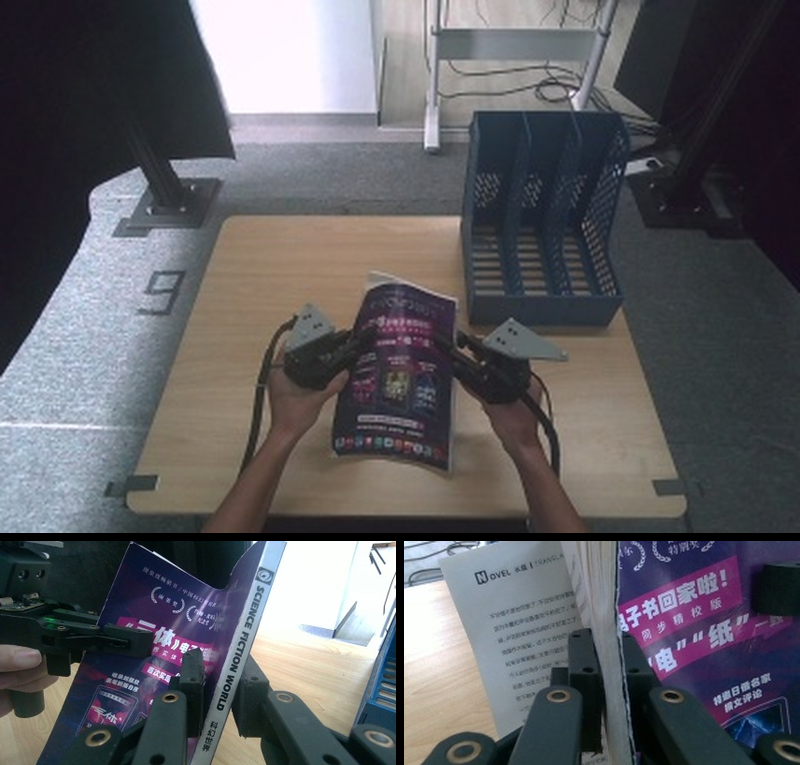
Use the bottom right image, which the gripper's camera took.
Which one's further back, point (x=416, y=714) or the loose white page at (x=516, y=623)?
point (x=416, y=714)

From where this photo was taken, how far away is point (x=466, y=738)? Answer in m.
0.062

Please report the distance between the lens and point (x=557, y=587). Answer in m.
0.136

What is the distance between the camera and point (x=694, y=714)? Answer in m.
0.068

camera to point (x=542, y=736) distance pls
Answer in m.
0.060

